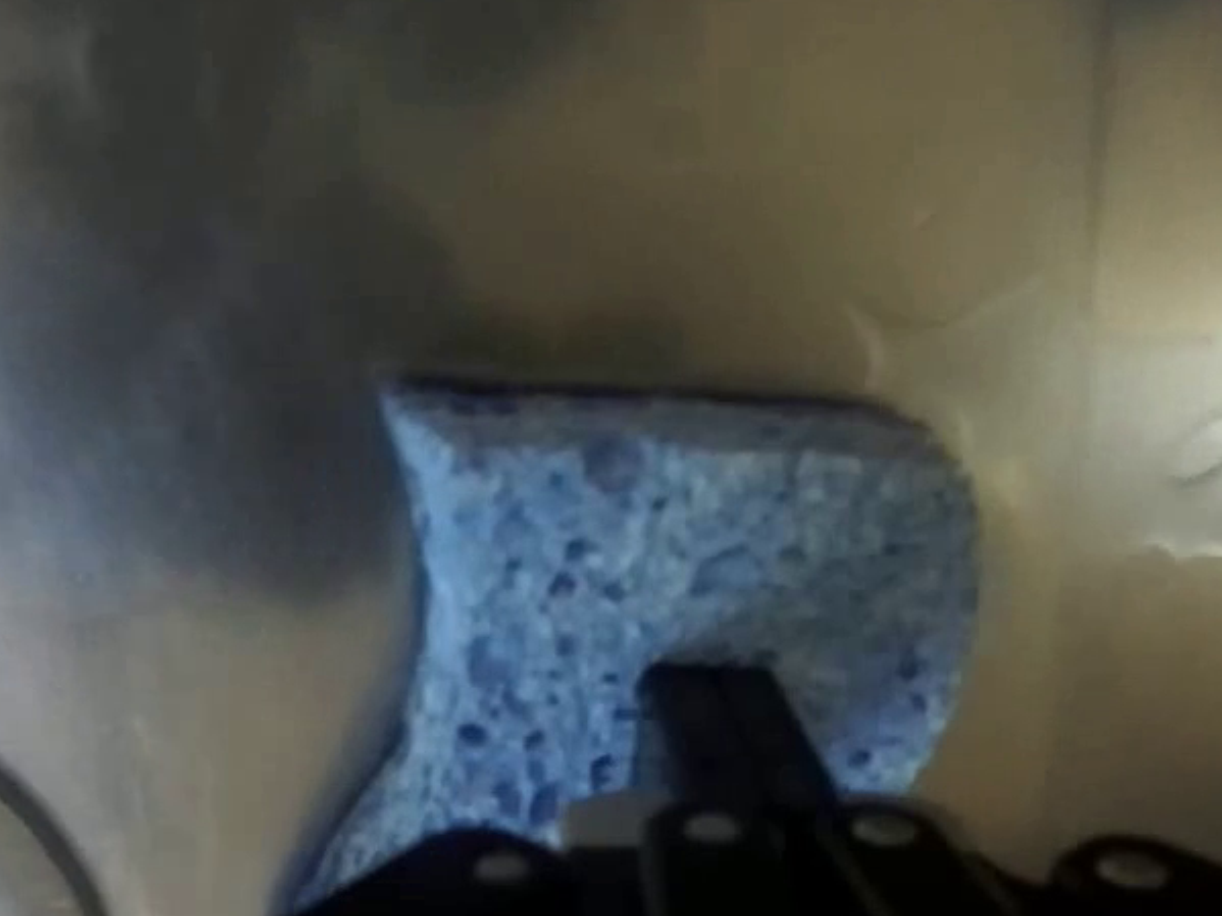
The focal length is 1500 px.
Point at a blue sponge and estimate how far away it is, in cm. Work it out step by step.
Pixel: (586, 588)
Opposite edges: (419, 642), (961, 668)
Apparent span = sqrt((961 - 419)**2 + (668 - 642)**2) = 543 px
Real span ~ 6.5 cm
Distance from the camera = focal length * real span / apparent span = 1500 * 6.5 / 543 = 18.0 cm
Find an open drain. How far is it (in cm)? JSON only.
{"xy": [49, 872], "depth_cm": 17.9}
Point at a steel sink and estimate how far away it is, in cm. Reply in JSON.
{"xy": [545, 137], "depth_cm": 15.5}
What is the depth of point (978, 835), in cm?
20.7
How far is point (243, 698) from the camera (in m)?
0.174
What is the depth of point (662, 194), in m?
0.160
